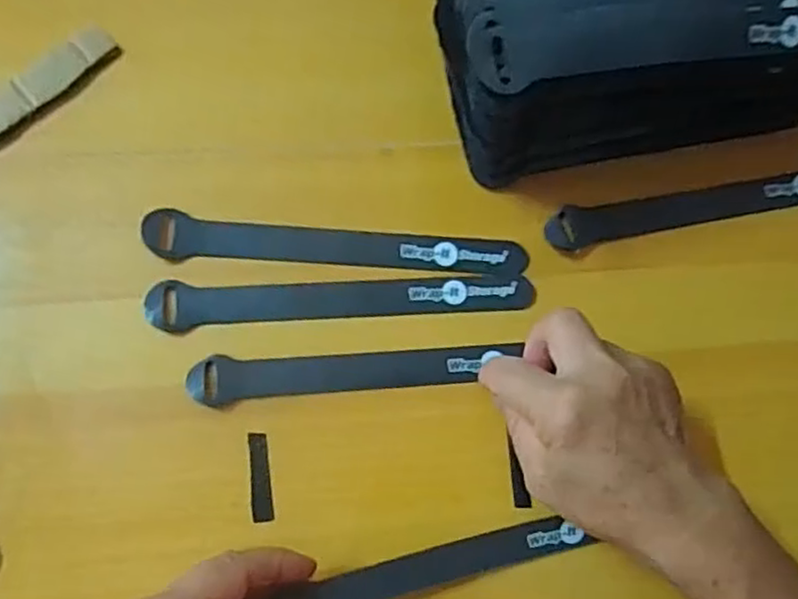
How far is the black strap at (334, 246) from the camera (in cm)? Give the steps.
Endpoints: (141, 233), (525, 270)
Physical size ≈ 20.5 cm
Apparent size = √((525 − 141)² + (270 − 233)²) = 386 px
Focal length ≈ 680 px
Depth = focal length × physical size / apparent size = 680 × 20.5 / 386 = 36.1 cm
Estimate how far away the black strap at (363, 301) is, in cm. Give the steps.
Endpoints: (143, 308), (534, 303)
Physical size ≈ 20.6 cm
Apparent size = √((534 − 143)² + (308 − 303)²) = 391 px
Depth = focal length × physical size / apparent size = 680 × 20.6 / 391 = 35.8 cm
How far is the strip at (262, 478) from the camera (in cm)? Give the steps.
Endpoints: (255, 432), (264, 523)
Physical size ≈ 4.6 cm
Apparent size = √((264 − 255)² + (523 − 432)²) = 91 px
Depth = focal length × physical size / apparent size = 680 × 4.6 / 91 = 34.4 cm
